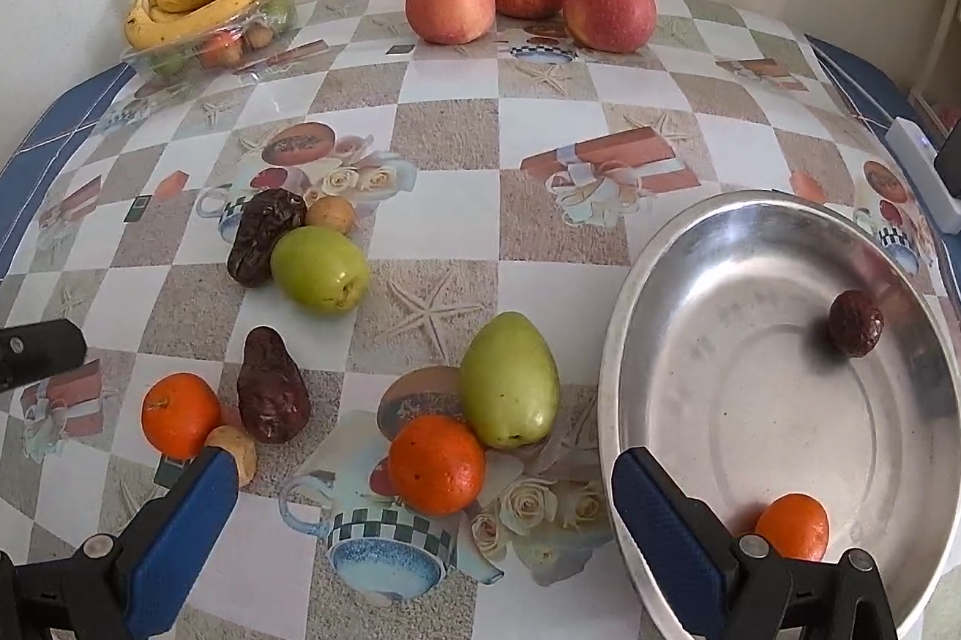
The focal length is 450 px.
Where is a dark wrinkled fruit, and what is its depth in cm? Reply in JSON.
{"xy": [271, 389], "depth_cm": 16.8}
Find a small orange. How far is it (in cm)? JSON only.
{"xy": [433, 458], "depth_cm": 14.8}
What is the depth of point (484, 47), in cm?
30.8
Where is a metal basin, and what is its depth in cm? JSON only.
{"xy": [722, 373], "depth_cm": 17.1}
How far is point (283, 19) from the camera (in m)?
0.366
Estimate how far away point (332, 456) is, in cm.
18.4
